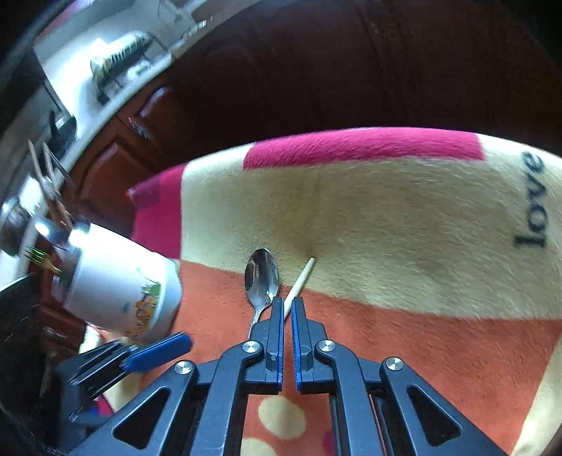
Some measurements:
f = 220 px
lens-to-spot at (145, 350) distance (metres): 0.123
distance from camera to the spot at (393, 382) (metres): 0.056
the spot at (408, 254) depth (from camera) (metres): 0.103
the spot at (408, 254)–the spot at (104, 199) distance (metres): 0.857
